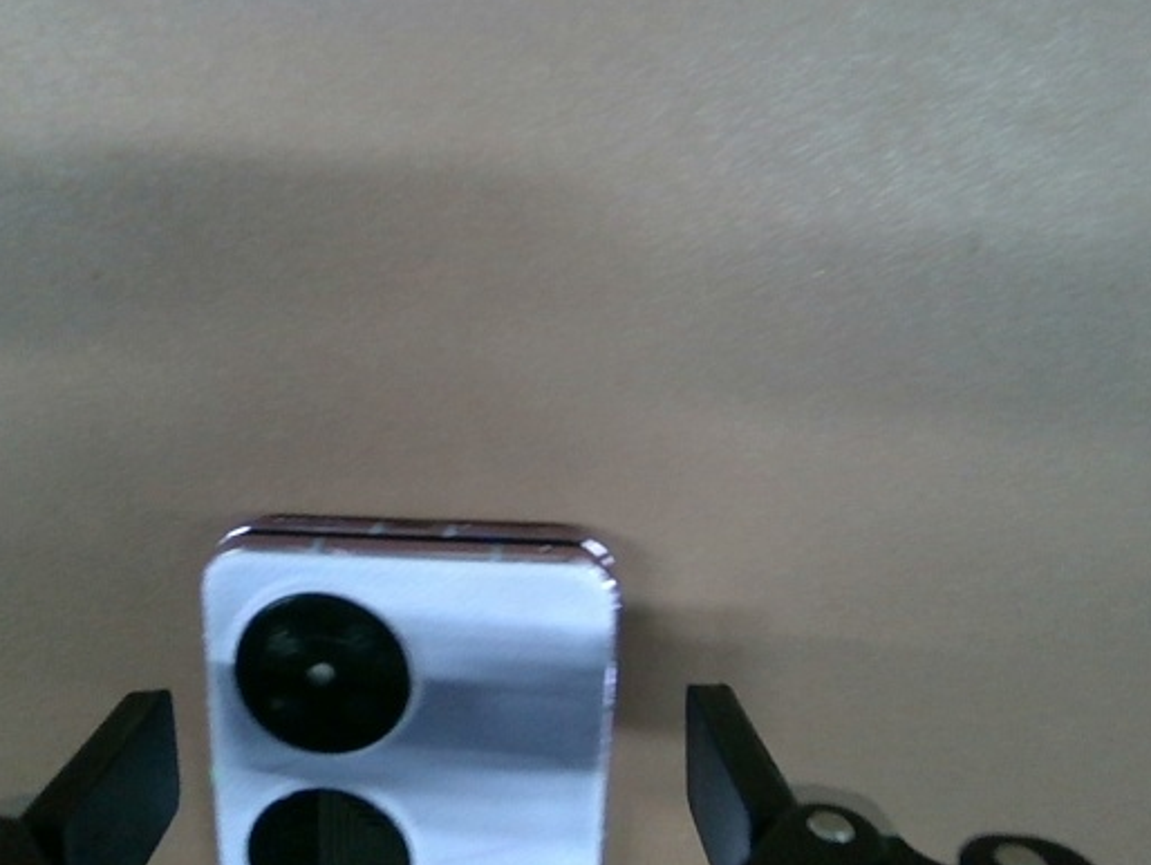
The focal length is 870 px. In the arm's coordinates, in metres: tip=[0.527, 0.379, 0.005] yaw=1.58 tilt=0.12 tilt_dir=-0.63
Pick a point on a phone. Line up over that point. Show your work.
Phone: pixel (410, 673)
Spot straight below the gripper: (432, 702)
Error right in the image: about -0.002 m
Error up in the image: about 0.012 m
Image right, in the arm's axes = (cos(yaw), sin(yaw)) = (cos(1.58), sin(1.58)) = (-0.009, 1.000)
Image up, in the arm's axes = (-sin(yaw), cos(yaw)) = (-1.000, -0.009)
Move = error right * image right + error up * image up = -0.002 * (-0.009, 1.000) + 0.012 * (-1.000, -0.009) = (-0.012, -0.002) m
New position = tip + move = (0.527, 0.379) + (-0.012, -0.002) = (0.515, 0.377) m
Length of the move = sqrt((-0.012)^2 + (-0.002)^2) = 0.012 m
Lined up before moving (within 0.02 m)? 0.012 < 0.02, so yes
